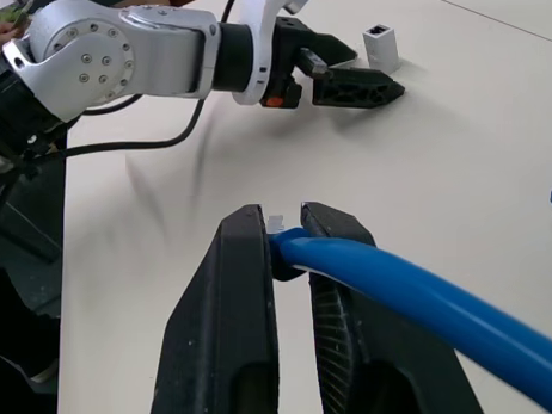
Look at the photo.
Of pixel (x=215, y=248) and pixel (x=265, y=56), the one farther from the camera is pixel (x=265, y=56).
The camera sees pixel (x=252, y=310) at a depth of 65 mm.
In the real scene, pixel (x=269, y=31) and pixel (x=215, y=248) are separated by 261 mm, point to point.
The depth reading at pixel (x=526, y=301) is 218 mm.
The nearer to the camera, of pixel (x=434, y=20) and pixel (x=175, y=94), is pixel (x=175, y=94).
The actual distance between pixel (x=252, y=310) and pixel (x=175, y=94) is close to 273 mm.
